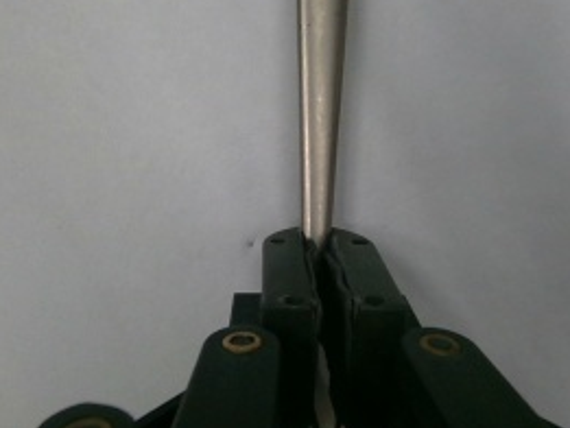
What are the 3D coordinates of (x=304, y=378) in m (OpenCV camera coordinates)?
(0.003, 0.025, 0.072)

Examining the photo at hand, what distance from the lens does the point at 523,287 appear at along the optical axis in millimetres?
108

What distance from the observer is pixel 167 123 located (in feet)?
0.354

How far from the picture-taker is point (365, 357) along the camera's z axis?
0.071 metres

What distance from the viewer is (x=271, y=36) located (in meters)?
0.108

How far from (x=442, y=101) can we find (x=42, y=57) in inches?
3.59

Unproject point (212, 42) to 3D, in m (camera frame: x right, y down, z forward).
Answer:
(-0.016, -0.039, 0.108)

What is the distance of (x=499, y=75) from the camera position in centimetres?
10.8

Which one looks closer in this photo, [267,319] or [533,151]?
[267,319]

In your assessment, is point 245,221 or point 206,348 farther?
point 245,221

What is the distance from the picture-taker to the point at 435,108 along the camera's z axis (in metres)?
0.108

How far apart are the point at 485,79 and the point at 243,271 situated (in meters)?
0.069

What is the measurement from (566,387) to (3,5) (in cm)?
15.6

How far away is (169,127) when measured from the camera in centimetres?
10.8

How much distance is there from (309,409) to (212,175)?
0.056 m

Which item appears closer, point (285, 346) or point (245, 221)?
point (285, 346)

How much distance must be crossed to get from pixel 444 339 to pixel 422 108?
0.189 ft

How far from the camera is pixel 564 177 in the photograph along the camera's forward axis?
108mm

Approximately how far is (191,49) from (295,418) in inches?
3.17

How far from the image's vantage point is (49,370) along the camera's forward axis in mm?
108

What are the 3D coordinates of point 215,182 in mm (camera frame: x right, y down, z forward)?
(-16, -7, 108)
